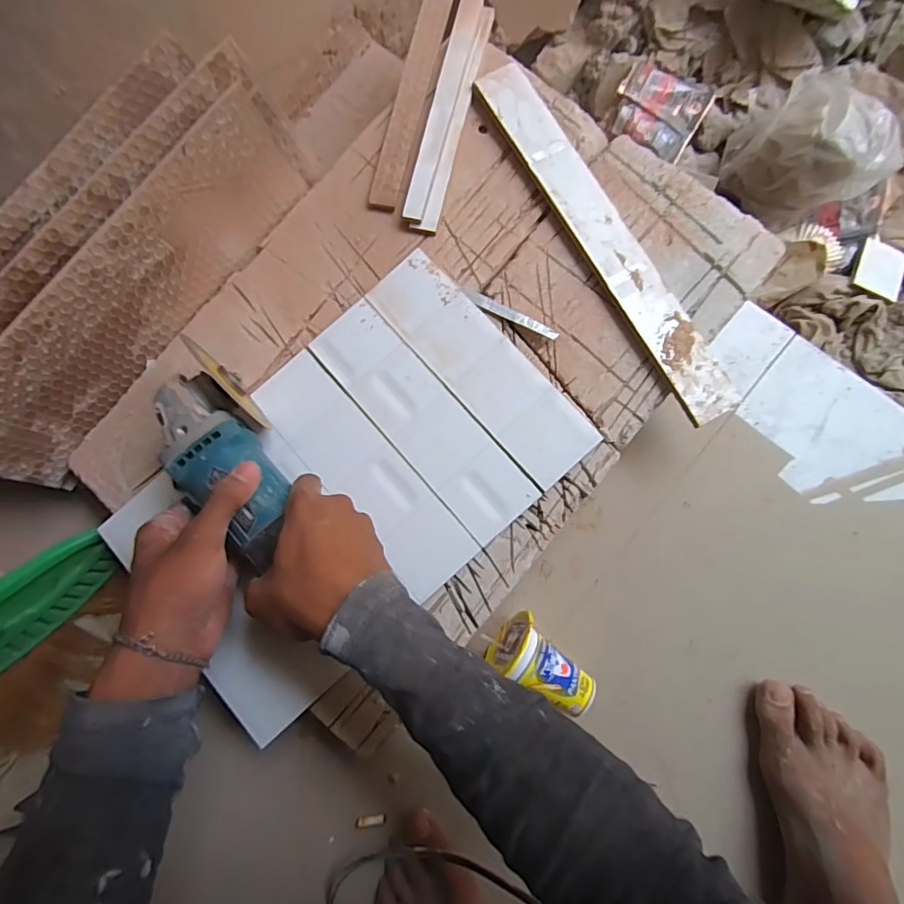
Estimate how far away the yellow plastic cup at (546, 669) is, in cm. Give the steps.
Edges: (499, 628), (584, 713)
Physical size ~ 11.2 cm
Size in pixels = sqrt((584 - 499)**2 + (713 - 628)**2) = 120 px
Focal length ~ 480 px
Depth = focal length * physical size / size in pixels = 480 * 11.2 / 120 = 44.8 cm
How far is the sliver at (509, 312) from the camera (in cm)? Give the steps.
Edges: (461, 291), (557, 338)
Physical size ~ 10.0 cm
Size in pixels = sqrt((557 - 461)**2 + (338 - 291)**2) = 107 px
Depth = focal length * physical size / size in pixels = 480 * 10.0 / 107 = 44.9 cm
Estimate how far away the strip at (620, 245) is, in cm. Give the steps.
Edges: (494, 71), (719, 416)
Physical size ~ 38.4 cm
Size in pixels = sqrt((719 - 494)**2 + (416 - 71)**2) = 412 px
Depth = focal length * physical size / size in pixels = 480 * 38.4 / 412 = 44.7 cm
